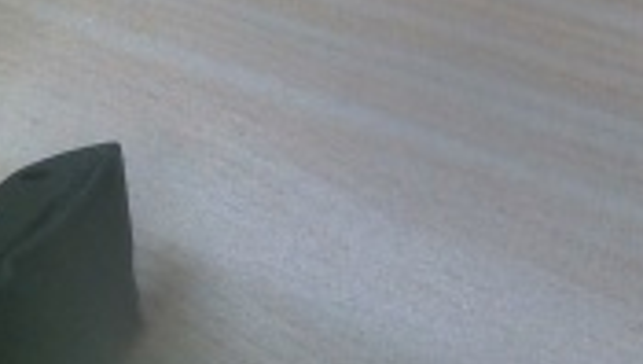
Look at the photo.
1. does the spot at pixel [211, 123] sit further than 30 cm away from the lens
No.
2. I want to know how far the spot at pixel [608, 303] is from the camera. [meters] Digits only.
0.098
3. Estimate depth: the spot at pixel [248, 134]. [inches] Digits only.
4.5
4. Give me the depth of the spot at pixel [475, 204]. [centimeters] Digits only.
10.6
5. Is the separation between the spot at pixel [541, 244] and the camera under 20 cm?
Yes.
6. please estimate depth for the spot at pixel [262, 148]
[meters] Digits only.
0.112
